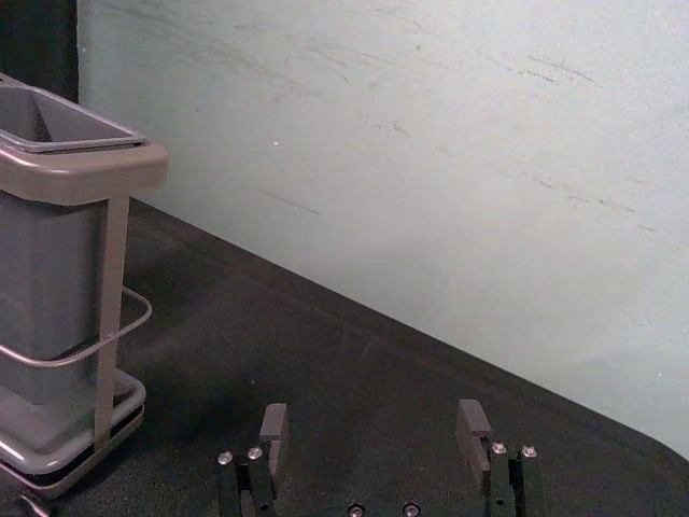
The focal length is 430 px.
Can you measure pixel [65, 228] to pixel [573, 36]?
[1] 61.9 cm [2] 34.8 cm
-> 1
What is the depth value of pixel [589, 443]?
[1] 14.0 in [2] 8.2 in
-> 1
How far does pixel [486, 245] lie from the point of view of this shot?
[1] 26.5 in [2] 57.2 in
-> 1
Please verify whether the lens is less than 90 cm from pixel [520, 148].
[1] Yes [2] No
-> 1
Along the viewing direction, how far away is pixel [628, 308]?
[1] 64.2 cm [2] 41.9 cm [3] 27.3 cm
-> 1
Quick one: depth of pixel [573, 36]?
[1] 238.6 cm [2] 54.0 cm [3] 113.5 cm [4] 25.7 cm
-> 2
